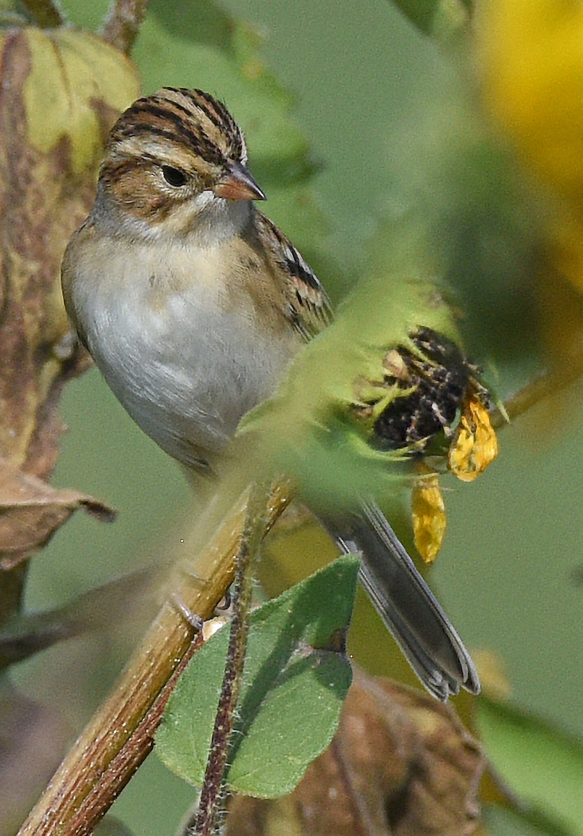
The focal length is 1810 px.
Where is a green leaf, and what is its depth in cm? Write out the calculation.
Pixel: (270, 688)
Opposite edges: (198, 783), (358, 561)
Apparent span = sqrt((358 - 198)^2 + (783 - 561)^2) = 274 px
Actual span: about 5.3 cm
Distance from the camera = focal length * actual span / apparent span = 1810 * 5.3 / 274 = 35.0 cm
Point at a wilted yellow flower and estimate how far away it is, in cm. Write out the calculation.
Pixel: (428, 513)
Opposite edges: (426, 465), (429, 563)
Apparent span = sqrt((429 - 426)^2 + (563 - 465)^2) = 98 px
Actual span: about 1.9 cm
Distance from the camera = focal length * actual span / apparent span = 1810 * 1.9 / 98 = 35.1 cm
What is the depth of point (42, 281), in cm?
42.6
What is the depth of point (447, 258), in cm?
27.1
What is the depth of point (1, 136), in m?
0.421
